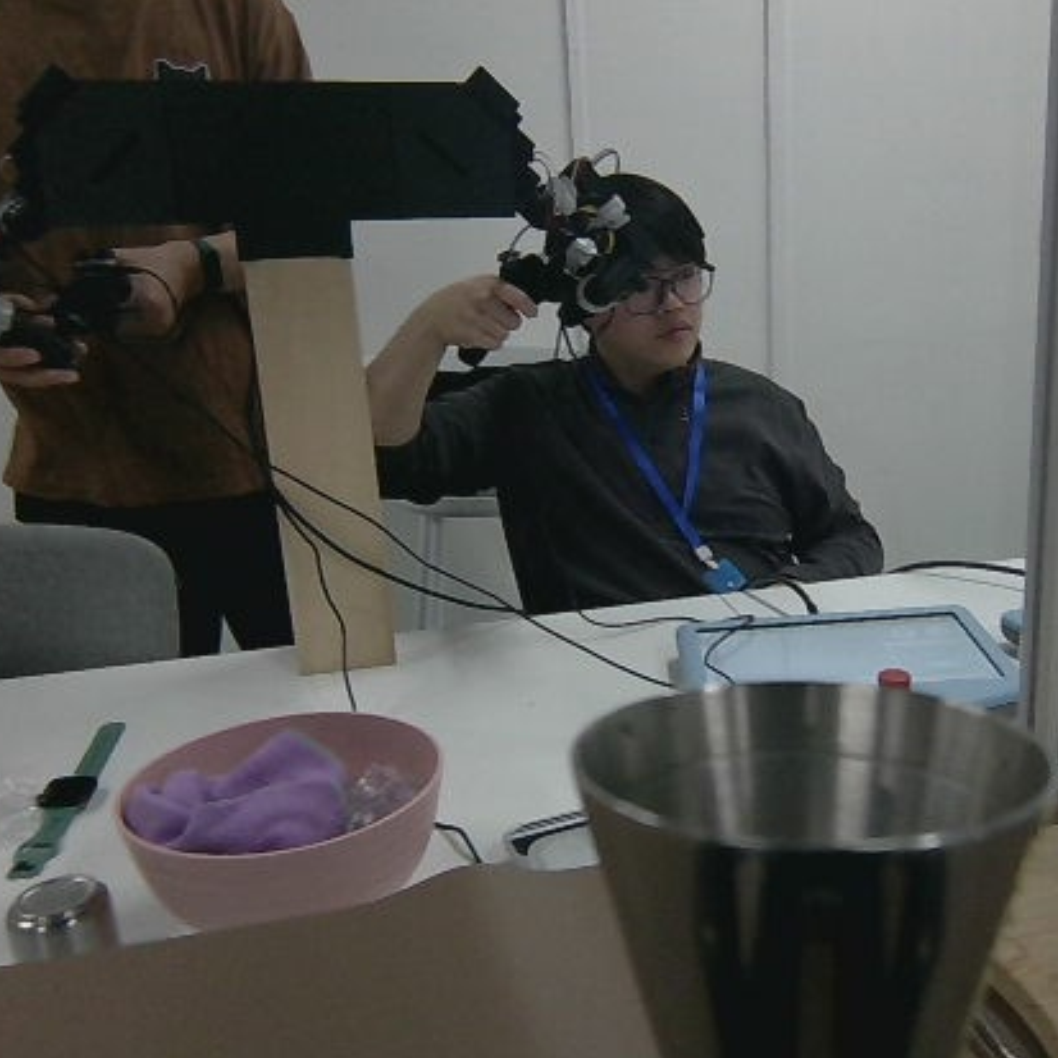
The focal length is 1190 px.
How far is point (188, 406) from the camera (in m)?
1.41
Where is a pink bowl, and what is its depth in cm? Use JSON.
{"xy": [277, 810], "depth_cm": 69.1}
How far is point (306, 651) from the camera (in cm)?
115.4
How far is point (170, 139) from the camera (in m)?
1.01
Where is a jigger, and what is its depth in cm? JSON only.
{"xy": [815, 926], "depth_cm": 15.8}
